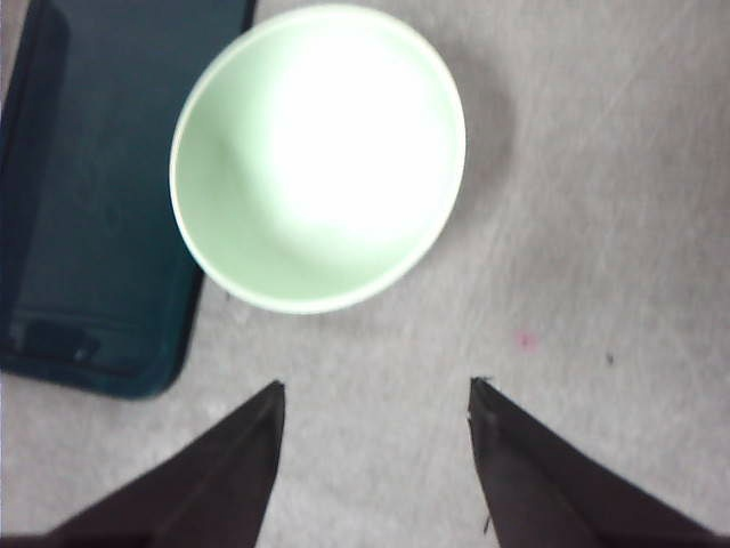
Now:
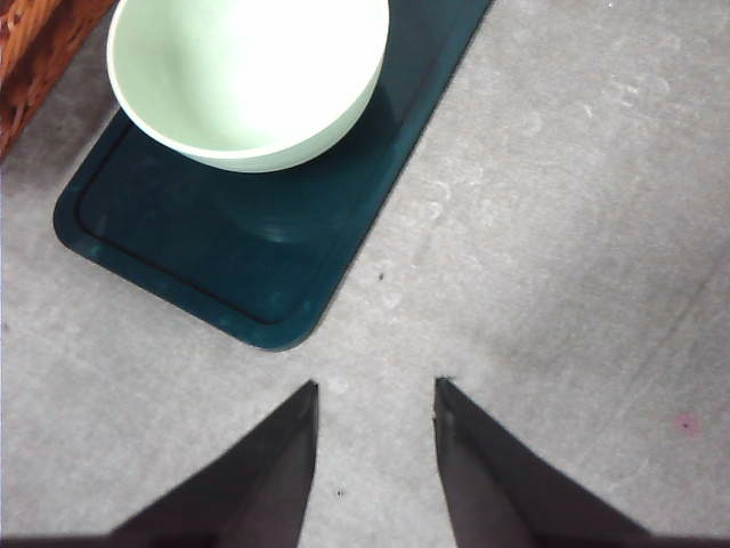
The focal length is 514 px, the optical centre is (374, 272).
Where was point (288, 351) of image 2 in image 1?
[166, 393]
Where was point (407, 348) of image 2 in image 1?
[267, 355]
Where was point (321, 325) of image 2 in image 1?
[188, 360]
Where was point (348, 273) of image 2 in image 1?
[199, 301]
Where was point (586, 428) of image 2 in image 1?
[438, 374]
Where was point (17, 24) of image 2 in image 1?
out of view
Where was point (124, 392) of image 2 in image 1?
[47, 473]
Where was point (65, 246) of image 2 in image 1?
out of view
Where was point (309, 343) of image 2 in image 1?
[182, 379]
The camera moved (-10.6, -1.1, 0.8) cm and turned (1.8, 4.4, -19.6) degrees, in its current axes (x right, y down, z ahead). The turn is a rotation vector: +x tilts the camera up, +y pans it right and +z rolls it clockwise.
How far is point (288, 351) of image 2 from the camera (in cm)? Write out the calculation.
Same point in image 1: (166, 393)
Lens distortion: small
With the camera's turn undone = (166, 393) rotated by (-1.8, -4.4, 19.6) degrees = (85, 327)
Parallax in x = 85 - 288 = -203 px
Pixels from centre = 85 - 374 = -289 px
Depth = (focal length * move right - pixels from centre * move ahead) / parallax = (514 * (-10.6) - (-289) * 0.8) / (-203) = (-5448.4 - (-231.2)) / (-203) = -5217.2 / (-203) = 25.7 cm
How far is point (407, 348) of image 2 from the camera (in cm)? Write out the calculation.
Same point in image 1: (267, 355)
Lens distortion: small
With the camera's turn undone = (267, 355) rotated by (-1.8, -4.4, 19.6) degrees = (200, 325)
Parallax in x = 200 - 407 = -207 px
Pixels from centre = 200 - 374 = -174 px
Depth = (focal length * move right - pixels from centre * move ahead) / parallax = (514 * (-10.6) - (-174) * 0.8) / (-207) = (-5448.4 - (-139.2)) / (-207) = -5309.2 / (-207) = 25.6 cm
